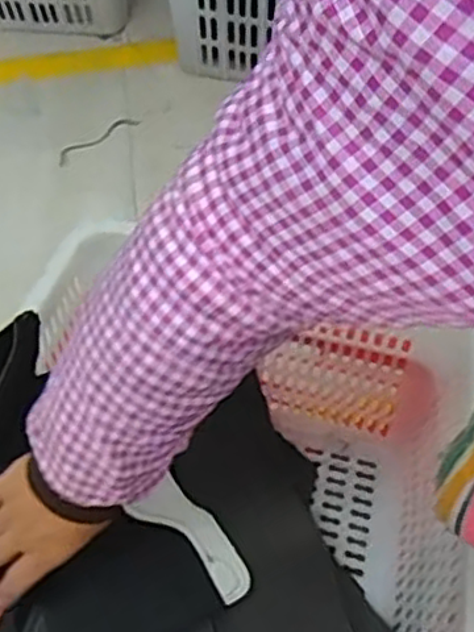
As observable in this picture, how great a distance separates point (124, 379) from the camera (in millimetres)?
439

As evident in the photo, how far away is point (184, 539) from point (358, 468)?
0.237 metres

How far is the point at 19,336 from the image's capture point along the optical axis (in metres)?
0.651

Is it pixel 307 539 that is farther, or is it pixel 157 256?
pixel 307 539

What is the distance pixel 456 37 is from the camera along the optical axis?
0.211m

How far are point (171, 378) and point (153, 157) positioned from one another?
34.97 inches

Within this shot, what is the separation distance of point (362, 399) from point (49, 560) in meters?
0.426

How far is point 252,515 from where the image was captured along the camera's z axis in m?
0.816

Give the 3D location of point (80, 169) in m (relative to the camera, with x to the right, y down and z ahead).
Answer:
(-0.257, -0.242, 1.275)

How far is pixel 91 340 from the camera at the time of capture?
45.1 centimetres

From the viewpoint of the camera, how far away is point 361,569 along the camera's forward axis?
2.687 ft

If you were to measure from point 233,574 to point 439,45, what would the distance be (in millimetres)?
603

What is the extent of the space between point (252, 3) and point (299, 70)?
3.249ft

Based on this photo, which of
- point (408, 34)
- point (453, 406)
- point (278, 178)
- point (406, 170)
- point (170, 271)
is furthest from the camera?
point (453, 406)

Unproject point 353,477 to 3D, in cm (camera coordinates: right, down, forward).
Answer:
(12.3, 17.1, 88.3)

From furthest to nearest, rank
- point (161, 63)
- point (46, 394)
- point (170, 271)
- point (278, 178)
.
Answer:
point (161, 63)
point (46, 394)
point (170, 271)
point (278, 178)

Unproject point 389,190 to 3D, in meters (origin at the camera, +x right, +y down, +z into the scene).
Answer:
(0.051, -0.043, 0.268)

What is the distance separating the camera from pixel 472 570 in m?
0.579

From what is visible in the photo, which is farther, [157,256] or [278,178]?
[157,256]

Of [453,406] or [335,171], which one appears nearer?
[335,171]

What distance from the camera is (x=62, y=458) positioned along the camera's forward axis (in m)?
0.491

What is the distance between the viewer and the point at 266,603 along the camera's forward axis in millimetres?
760

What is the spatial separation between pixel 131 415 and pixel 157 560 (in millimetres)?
318
